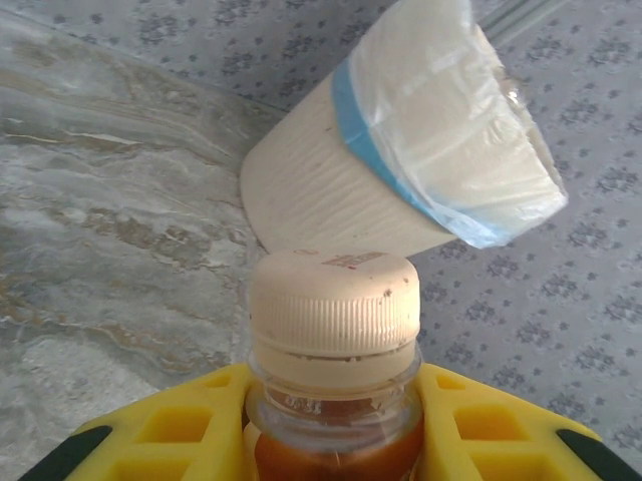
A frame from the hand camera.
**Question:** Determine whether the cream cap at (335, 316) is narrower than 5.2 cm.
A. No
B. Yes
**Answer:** B.

